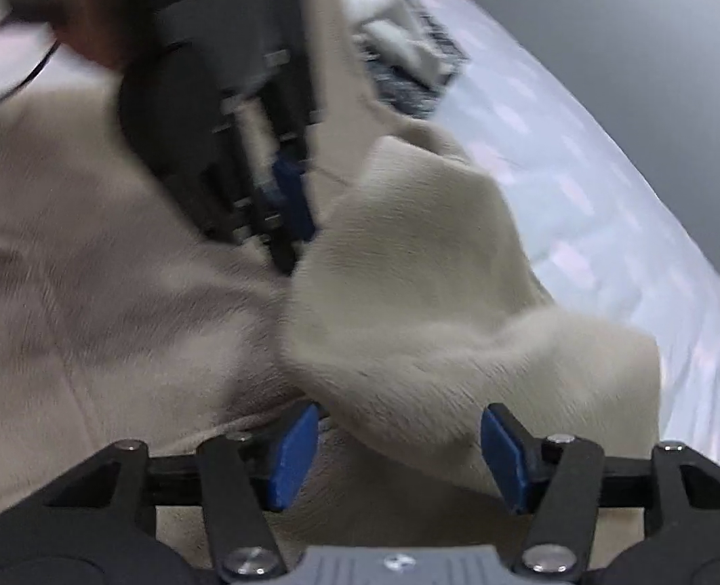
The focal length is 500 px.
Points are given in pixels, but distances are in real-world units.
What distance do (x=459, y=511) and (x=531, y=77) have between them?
96.3 centimetres

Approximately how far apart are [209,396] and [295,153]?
0.122m

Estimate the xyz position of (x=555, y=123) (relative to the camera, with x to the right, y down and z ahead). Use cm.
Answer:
(34.5, -30.5, 81.4)

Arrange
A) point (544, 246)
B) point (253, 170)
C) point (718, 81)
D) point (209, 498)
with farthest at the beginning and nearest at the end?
point (718, 81), point (544, 246), point (253, 170), point (209, 498)

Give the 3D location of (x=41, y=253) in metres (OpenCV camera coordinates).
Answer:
(-0.159, -0.019, 0.214)

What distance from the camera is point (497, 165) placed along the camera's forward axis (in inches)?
22.04

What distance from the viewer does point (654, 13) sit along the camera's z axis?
1.406m

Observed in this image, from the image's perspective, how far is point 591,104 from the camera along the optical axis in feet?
5.492

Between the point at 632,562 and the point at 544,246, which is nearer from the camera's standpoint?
the point at 632,562

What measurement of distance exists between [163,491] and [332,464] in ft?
0.492

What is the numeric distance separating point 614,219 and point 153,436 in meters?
0.710

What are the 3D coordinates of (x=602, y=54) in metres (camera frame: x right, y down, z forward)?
(0.899, -0.909, 1.590)

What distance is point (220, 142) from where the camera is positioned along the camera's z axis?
0.574ft

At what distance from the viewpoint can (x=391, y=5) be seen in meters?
0.471

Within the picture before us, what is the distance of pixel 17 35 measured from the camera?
28.6 centimetres

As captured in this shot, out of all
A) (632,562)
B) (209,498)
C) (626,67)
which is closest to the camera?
(632,562)

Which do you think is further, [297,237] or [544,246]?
[544,246]

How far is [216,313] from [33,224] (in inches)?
4.36

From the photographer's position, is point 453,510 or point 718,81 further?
point 718,81

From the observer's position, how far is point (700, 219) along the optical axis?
1.493 meters

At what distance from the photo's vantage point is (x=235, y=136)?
18.4cm

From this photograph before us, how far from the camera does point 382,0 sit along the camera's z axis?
0.461m
